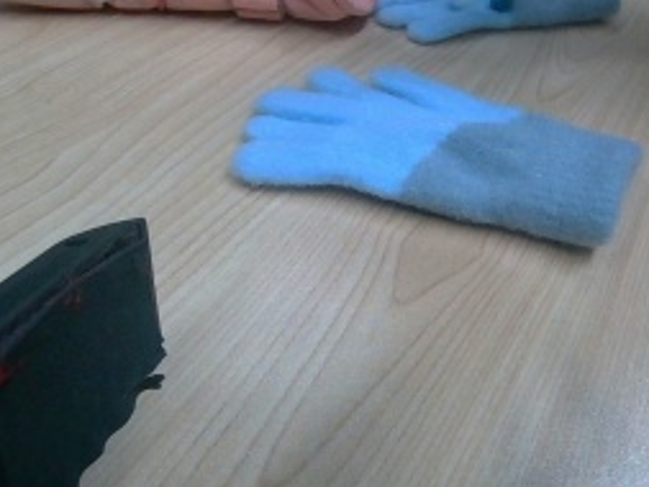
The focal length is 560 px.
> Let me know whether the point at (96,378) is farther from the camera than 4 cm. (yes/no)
Yes
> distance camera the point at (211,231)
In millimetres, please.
175
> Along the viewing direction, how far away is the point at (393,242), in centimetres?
17
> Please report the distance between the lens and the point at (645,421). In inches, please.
5
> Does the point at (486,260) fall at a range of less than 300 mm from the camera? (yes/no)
Yes
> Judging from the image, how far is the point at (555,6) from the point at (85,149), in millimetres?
233
